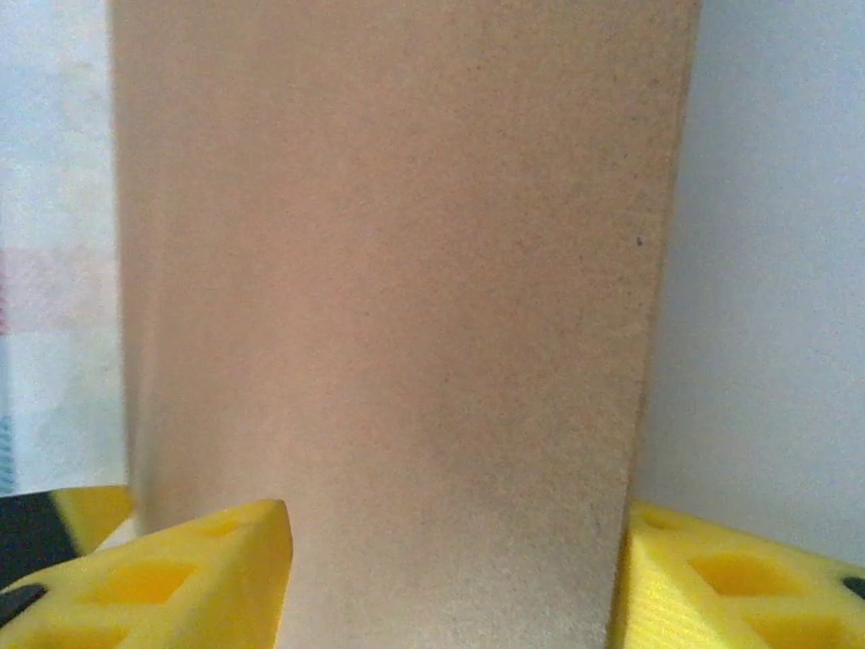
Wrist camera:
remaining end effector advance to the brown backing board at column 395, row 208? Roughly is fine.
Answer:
6 cm
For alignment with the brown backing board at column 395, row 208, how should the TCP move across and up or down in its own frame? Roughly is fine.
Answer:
1 cm left, then 4 cm up
